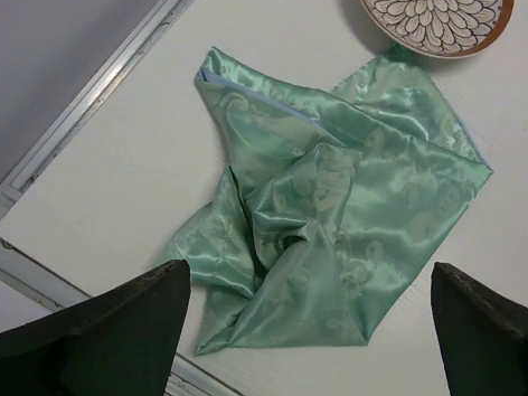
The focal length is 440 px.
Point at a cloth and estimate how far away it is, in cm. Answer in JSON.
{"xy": [346, 184], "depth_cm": 46.6}
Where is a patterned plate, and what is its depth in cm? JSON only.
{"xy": [442, 2], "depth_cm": 53.1}
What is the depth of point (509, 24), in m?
0.559
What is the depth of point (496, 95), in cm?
54.0
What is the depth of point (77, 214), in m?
0.422
